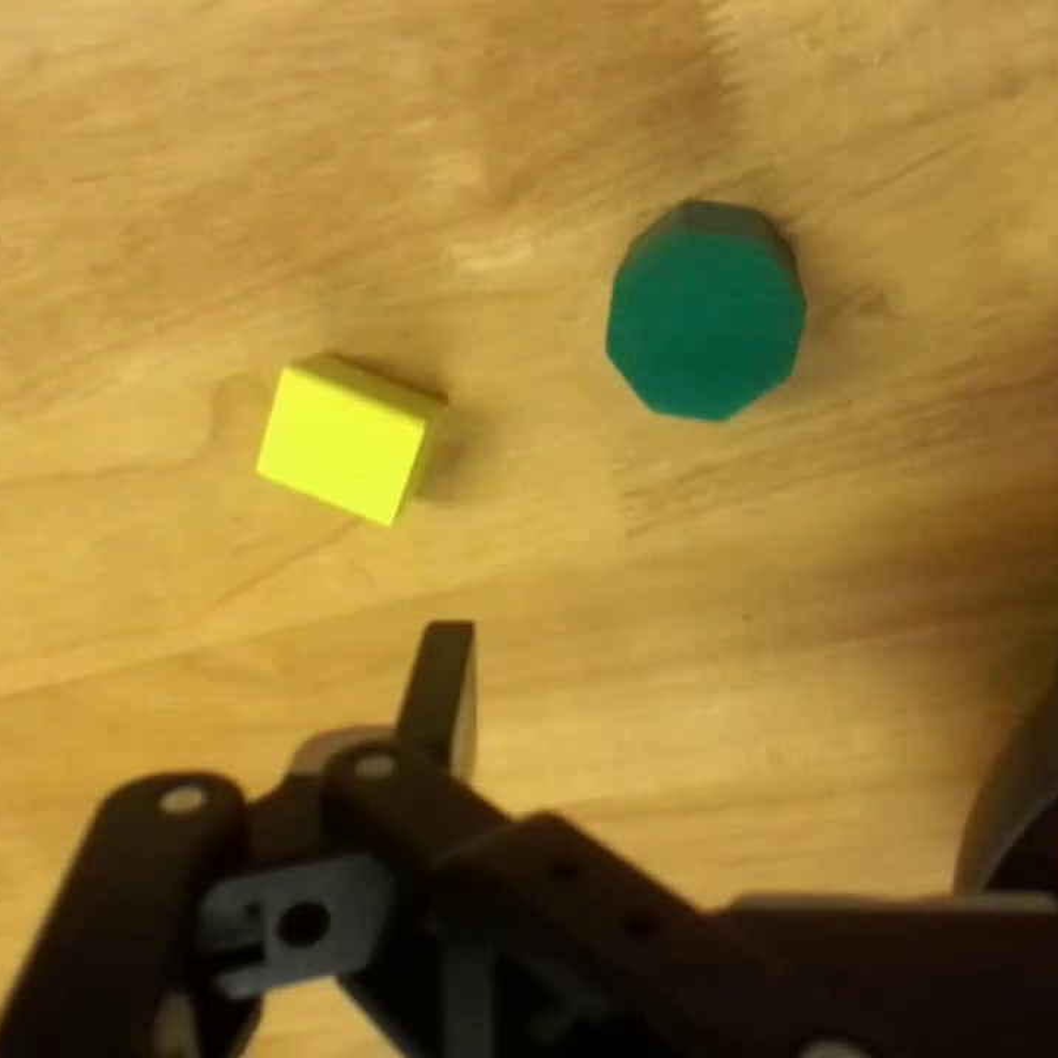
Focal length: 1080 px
For this image, determine the depth of the boxy yellow block at column 346, row 443. Give it in inches. A rough figure will do.
10
Let me check the distance from the boxy yellow block at column 346, row 443 to the green block at column 706, row 326. Give it in inches. A rough figure will do.
3
Estimate how far from the lens the green block at column 706, row 326 is. Give it in inches. A rough figure will do.
8
Determine whether the boxy yellow block at column 346, row 443 is wider than 0.93 inches. Yes or no?
Yes.
